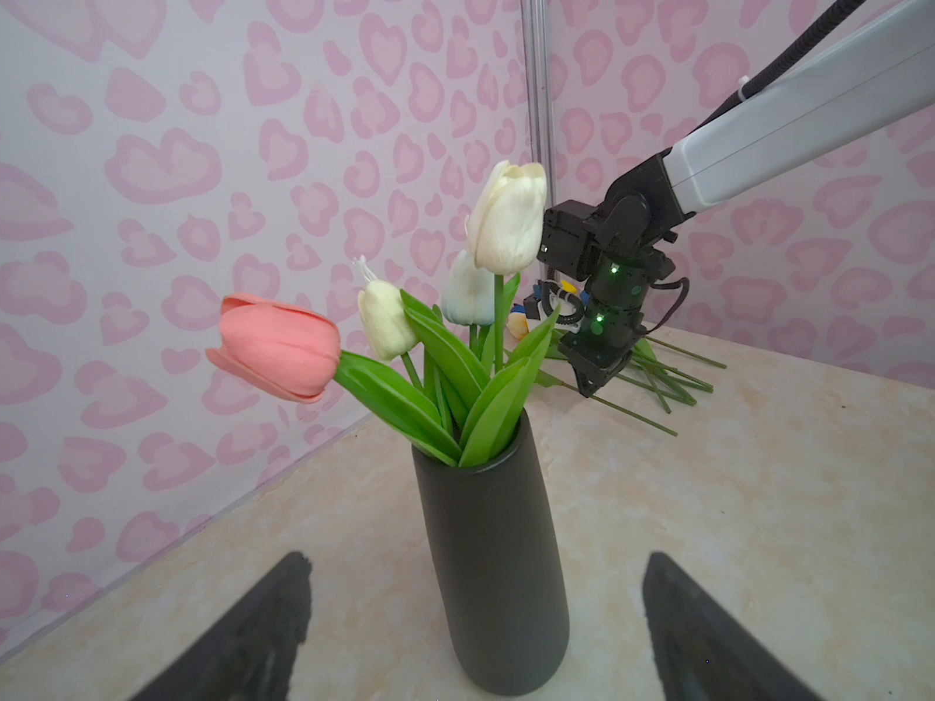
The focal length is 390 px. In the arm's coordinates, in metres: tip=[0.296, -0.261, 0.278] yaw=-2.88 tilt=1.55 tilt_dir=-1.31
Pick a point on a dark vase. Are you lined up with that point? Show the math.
Dark vase: at (494, 564)
Spot straight below the gripper: below the image
Error right in the image ≈ -0.004 m
Error up in the image ≈ 0.090 m
Image right, in the arm's axes = (cos(yaw), sin(yaw)) = (cos(-2.88), sin(-2.88)) = (-0.966, -0.259)
Image up, in the arm's axes = (-sin(yaw), cos(yaw)) = (0.259, -0.966)
Move = error right · image right + error up · image up = -0.004 · (-0.966, -0.259) + 0.090 · (0.259, -0.966) = (0.027, -0.086) m
New position = tip + move = (0.296, -0.261) + (0.027, -0.086) = (0.323, -0.347) m
Distance to move = √(0.027² + (-0.086)²) = 0.090 m
Lined up (within 0.02 m)? 0.090 ≥ 0.02, so no
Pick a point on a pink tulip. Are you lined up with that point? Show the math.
Pink tulip: at (275, 345)
Spot straight below the gripper: below the image
Error right in the image ≈ -0.062 m
Error up in the image ≈ 0.064 m
Image right, in the arm's axes = (cos(yaw), sin(yaw)) = (cos(-2.88), sin(-2.88)) = (-0.966, -0.259)
Image up, in the arm's axes = (-sin(yaw), cos(yaw)) = (0.259, -0.966)
Move = error right · image right + error up · image up = -0.062 · (-0.966, -0.259) + 0.064 · (0.259, -0.966) = (0.076, -0.046) m
New position = tip + move = (0.296, -0.261) + (0.076, -0.046) = (0.372, -0.307) m
Distance to move = √(0.076² + (-0.046)²) = 0.089 m
Lined up (within 0.02 m)? 0.089 ≥ 0.02, so no
